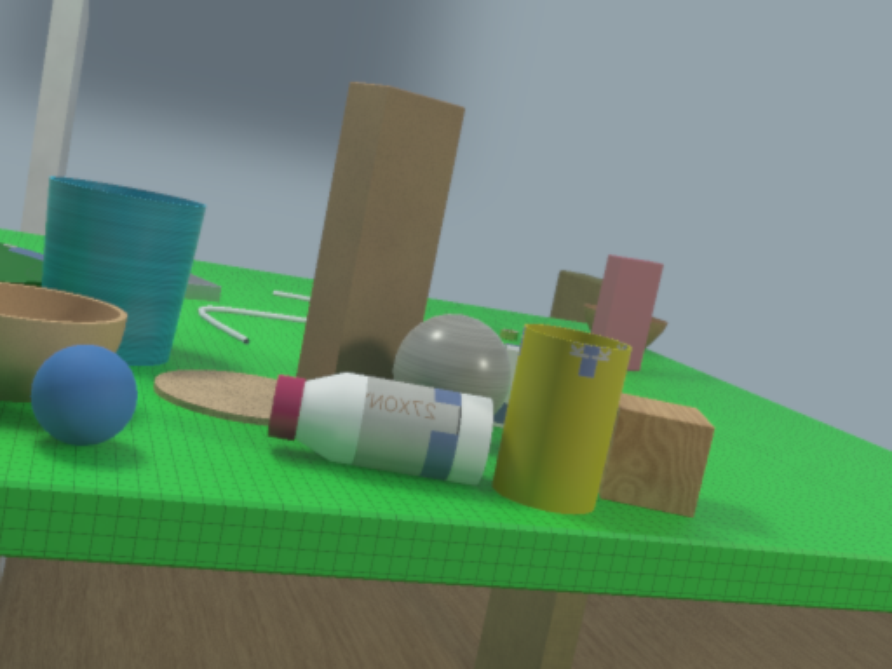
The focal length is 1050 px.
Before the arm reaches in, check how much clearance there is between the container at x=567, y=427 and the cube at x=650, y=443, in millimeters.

8

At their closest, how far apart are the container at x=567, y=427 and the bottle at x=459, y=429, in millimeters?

9

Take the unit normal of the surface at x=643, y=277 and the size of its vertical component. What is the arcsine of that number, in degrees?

0

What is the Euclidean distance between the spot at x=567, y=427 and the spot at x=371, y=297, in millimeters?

188

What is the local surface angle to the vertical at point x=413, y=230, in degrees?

0

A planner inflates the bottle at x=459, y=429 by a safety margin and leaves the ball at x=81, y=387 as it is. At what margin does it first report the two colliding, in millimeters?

60

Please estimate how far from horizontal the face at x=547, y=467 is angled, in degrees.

89

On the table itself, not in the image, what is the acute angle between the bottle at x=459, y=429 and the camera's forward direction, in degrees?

83

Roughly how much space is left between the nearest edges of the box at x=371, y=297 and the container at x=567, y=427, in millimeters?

140

